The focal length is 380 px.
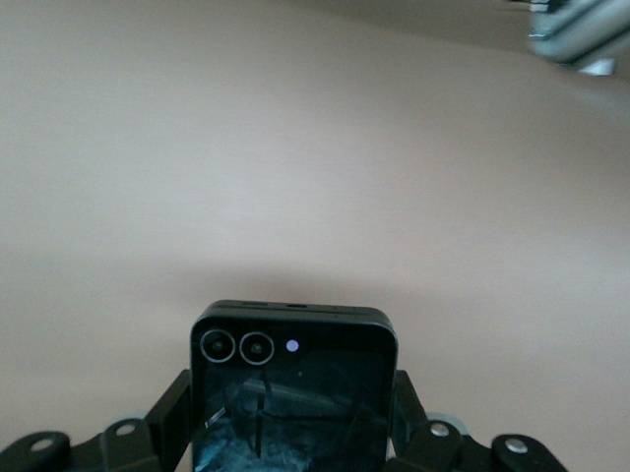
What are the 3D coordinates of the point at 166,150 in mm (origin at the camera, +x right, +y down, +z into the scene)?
(-116, -69, 291)

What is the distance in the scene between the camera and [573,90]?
0.329 m

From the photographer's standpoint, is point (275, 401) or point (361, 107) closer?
point (275, 401)

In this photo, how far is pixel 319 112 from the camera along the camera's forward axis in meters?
0.304

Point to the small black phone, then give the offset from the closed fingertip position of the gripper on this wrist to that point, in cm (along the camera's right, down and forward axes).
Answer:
[292,388], offset (0.2, -1.1, -3.4)

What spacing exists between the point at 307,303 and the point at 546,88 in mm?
275

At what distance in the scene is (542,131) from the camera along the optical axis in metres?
0.326

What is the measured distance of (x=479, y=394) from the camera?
324 mm

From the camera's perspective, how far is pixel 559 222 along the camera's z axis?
33.0 centimetres

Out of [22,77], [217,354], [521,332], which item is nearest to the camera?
[217,354]

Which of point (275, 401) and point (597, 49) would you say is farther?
point (597, 49)

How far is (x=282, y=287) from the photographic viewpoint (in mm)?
303

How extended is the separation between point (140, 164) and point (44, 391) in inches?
7.29

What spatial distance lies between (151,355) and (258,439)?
194 mm

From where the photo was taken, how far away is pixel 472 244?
321mm

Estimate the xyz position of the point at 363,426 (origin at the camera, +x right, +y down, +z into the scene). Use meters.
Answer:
(0.016, 0.065, 0.133)

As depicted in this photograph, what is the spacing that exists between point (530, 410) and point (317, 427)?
11.13 inches

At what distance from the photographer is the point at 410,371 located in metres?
0.317
